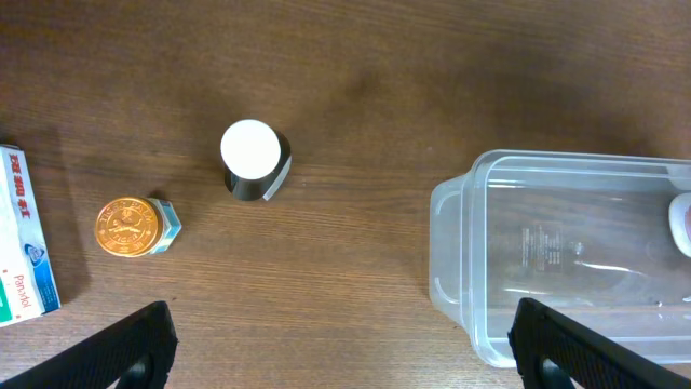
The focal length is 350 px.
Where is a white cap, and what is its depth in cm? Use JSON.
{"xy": [251, 146], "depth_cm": 18.2}
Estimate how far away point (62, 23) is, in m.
0.276
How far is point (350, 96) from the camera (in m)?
0.309
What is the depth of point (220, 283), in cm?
27.9
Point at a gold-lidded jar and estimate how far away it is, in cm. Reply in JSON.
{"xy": [131, 219], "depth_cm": 22.5}
